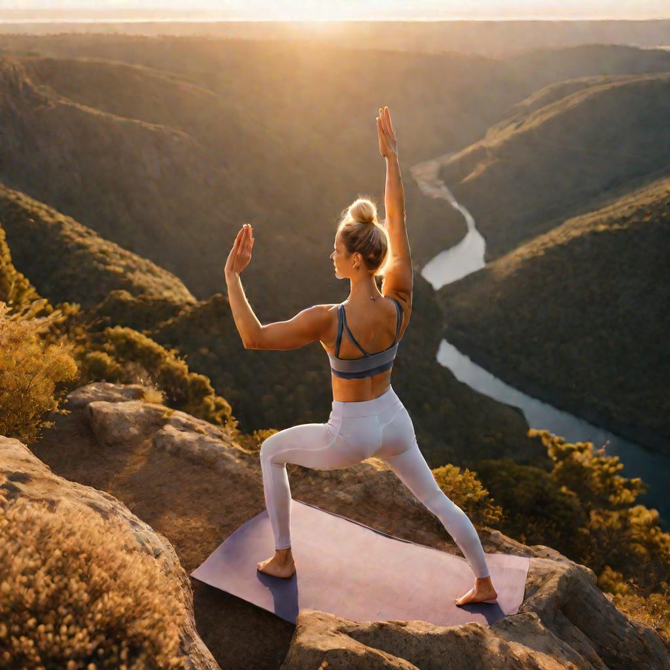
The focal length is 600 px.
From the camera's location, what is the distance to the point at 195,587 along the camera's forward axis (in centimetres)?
384

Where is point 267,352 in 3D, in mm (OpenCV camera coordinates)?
(-2760, 741, 24625)

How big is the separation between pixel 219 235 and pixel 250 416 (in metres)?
28.4

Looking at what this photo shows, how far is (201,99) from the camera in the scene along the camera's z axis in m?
65.6

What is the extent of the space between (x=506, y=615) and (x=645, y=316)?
2150 inches

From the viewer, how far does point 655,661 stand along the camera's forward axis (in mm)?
3598

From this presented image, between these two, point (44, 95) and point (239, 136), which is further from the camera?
point (239, 136)

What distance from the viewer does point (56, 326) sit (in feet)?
33.3

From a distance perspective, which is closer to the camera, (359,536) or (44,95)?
(359,536)

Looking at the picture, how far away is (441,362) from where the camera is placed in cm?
5588

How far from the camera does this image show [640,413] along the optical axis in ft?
157

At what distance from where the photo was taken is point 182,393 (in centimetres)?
881

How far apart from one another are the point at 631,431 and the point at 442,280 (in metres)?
30.2

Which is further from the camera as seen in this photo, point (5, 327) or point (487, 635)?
point (5, 327)

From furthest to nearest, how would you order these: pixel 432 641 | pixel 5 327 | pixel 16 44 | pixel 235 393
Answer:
pixel 16 44
pixel 235 393
pixel 5 327
pixel 432 641

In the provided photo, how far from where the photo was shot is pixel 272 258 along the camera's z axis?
44.7m

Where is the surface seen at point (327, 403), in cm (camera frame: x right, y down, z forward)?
(-31, 280, 2448)

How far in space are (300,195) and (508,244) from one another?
31.6 m

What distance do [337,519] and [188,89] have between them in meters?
69.4

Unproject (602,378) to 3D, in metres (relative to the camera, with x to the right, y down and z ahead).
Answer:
(22.57, 3.67, 50.53)

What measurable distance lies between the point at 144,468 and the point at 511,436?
109 ft

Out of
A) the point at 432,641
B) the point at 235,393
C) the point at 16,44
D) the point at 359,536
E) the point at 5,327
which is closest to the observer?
the point at 432,641

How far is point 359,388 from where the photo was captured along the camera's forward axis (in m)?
2.94
